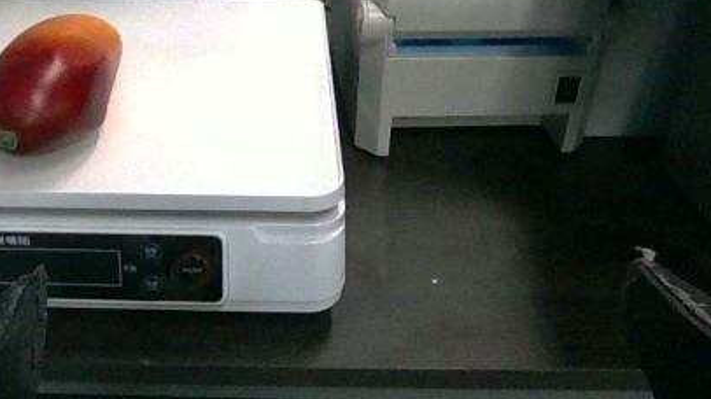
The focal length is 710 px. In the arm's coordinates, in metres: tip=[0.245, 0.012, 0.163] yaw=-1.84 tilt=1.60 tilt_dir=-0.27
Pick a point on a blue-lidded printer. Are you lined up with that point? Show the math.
Blue-lidded printer: pixel (477, 14)
Spot straight below the gripper: below the picture
Error right in the picture ≈ 0.131 m
Error up in the picture ≈ 0.372 m
Picture right, in the arm's axes = (cos(yaw), sin(yaw)) = (cos(-1.84), sin(-1.84)) = (-0.266, -0.964)
Picture up, in the arm's axes = (-sin(yaw), cos(yaw)) = (0.964, -0.266)
Move = error right · picture right + error up · picture up = 0.131 · (-0.266, -0.964) + 0.372 · (0.964, -0.266) = (0.324, -0.225) m
Target = tip + move = (0.245, 0.012) + (0.324, -0.225) = (0.569, -0.213) m
Distance to move = √(0.324² + (-0.225)²) = 0.394 m
Lined up (within 0.02 m)? 0.394 ≥ 0.02, so no
